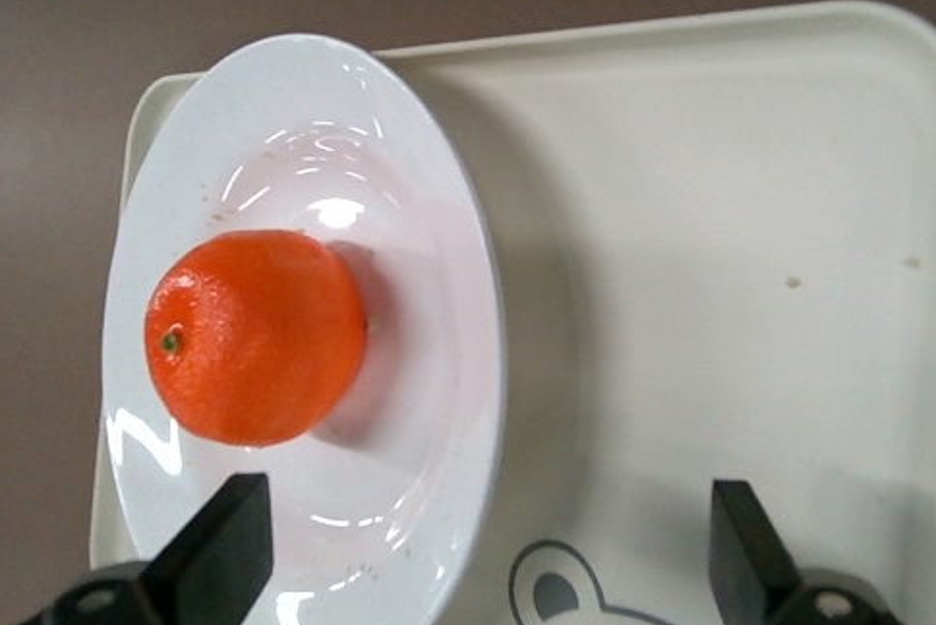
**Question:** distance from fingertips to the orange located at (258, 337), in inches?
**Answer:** 4 inches

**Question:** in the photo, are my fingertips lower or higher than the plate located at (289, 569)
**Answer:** higher

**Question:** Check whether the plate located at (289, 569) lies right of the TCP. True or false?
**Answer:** false

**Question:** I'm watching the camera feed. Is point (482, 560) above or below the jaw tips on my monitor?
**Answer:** below

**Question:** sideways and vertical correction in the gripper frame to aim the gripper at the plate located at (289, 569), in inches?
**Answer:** left: 3 inches / down: 3 inches

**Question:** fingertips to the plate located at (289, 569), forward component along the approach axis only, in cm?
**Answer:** 11 centimeters

